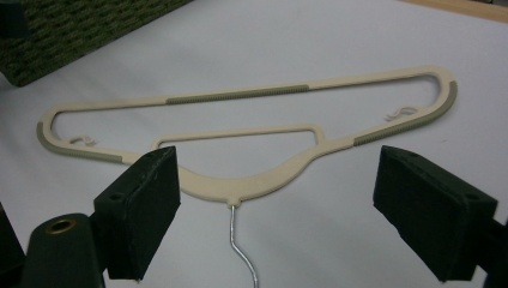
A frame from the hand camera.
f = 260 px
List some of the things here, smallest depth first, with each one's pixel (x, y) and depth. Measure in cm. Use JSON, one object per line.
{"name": "beige plastic clothes hanger", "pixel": [231, 192], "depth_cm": 19.8}
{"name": "green woven basket", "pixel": [61, 31], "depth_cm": 32.2}

